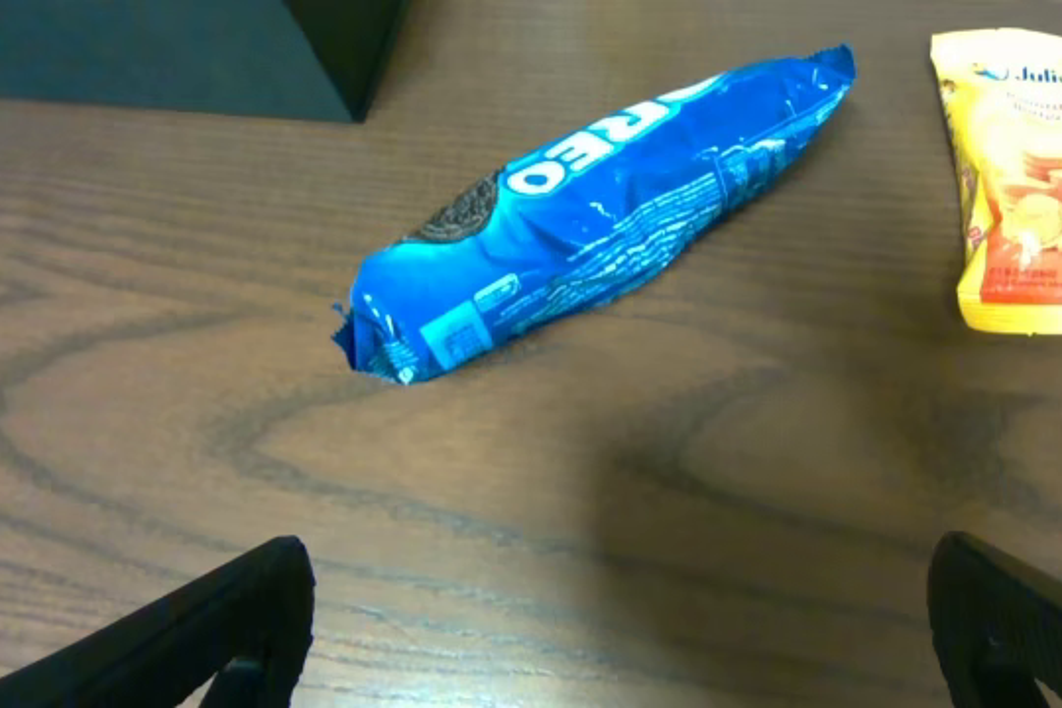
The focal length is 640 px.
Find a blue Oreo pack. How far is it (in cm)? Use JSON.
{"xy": [567, 229], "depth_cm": 19.3}
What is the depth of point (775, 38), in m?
0.26
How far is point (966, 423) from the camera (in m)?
0.20
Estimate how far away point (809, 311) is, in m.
0.22
